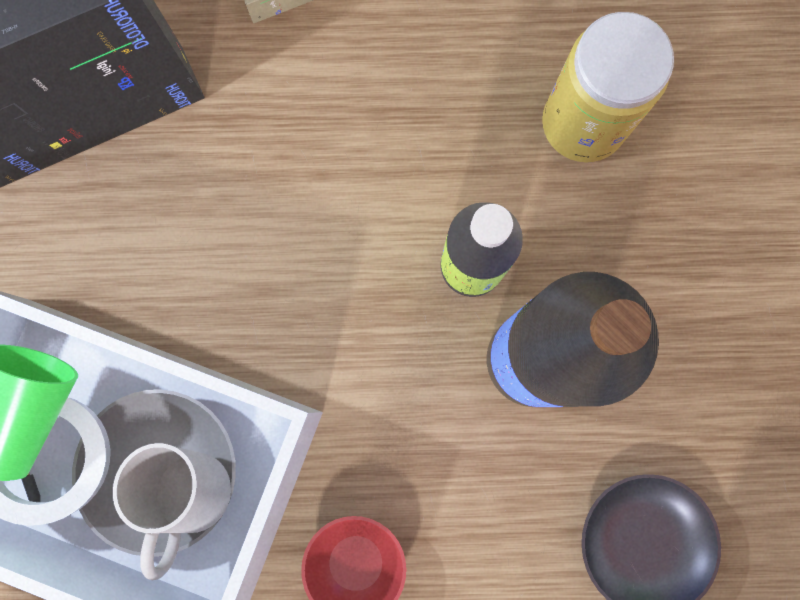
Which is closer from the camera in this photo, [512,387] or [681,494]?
[512,387]

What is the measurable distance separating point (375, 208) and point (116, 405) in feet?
0.971

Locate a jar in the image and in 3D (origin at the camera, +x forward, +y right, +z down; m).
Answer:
(607, 86), at (0.632, 0.163, -0.167)

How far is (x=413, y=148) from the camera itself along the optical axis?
78.1 centimetres

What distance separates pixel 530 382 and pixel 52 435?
1.496 feet

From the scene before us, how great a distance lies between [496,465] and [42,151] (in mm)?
510

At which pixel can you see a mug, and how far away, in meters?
(166,494), 0.698 meters

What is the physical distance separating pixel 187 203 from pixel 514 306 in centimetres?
32.8

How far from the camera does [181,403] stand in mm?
718

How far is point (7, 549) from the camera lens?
0.656 m

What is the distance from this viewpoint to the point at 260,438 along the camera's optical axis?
2.433ft

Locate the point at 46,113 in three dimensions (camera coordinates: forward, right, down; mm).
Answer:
(687, -301, -159)

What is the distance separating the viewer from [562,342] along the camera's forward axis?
1.603ft

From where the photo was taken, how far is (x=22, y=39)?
58.0 centimetres

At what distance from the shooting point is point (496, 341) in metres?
0.684

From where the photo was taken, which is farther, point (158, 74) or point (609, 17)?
point (158, 74)

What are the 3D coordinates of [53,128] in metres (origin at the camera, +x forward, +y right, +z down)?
(0.716, -0.308, -0.152)

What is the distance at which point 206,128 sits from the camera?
0.784m

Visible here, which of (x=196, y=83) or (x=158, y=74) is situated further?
(x=196, y=83)
